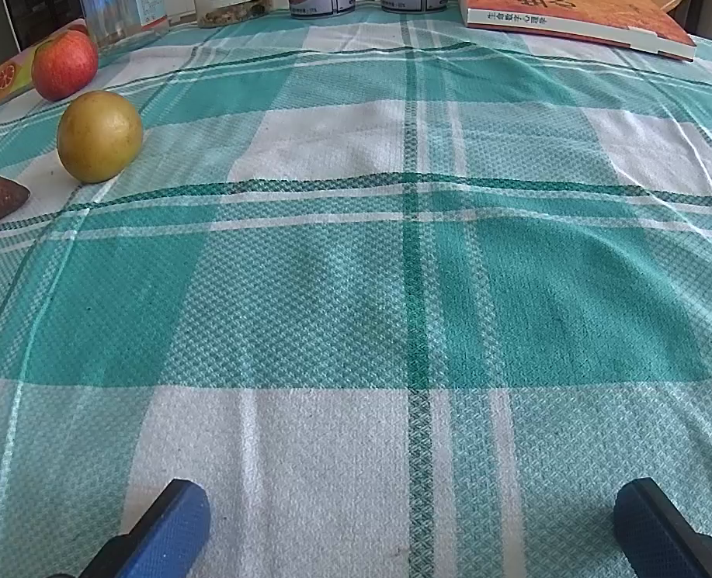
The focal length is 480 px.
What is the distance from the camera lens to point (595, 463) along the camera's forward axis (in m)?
0.105

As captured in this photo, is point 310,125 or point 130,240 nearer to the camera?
point 130,240

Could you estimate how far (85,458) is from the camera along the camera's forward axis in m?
0.119

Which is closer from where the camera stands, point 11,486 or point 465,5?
point 11,486

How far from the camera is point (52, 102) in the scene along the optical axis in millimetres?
362

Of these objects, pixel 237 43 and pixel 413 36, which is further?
pixel 237 43

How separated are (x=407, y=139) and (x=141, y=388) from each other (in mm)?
155

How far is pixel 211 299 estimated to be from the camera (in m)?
0.158

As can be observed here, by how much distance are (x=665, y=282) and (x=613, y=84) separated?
0.609 ft

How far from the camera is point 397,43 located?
1.047ft

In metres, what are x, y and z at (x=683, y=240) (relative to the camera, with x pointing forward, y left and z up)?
(0.157, -0.128, 0.023)

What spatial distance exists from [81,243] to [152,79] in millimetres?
206

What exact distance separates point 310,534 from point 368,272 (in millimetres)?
86

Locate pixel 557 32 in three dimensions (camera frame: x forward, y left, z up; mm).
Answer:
(323, -154, 214)

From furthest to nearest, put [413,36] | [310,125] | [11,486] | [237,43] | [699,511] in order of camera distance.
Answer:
[237,43] → [413,36] → [310,125] → [11,486] → [699,511]

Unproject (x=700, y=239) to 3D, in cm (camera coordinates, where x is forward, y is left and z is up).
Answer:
(15.7, -13.8, 2.5)

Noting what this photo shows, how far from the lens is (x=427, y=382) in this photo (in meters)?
0.128

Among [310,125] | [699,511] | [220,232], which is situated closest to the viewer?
[699,511]

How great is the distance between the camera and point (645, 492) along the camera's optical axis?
8.3 centimetres

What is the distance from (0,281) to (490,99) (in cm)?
26.6

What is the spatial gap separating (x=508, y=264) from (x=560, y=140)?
95mm

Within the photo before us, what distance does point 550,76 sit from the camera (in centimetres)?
26.6

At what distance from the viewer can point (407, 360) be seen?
0.437ft
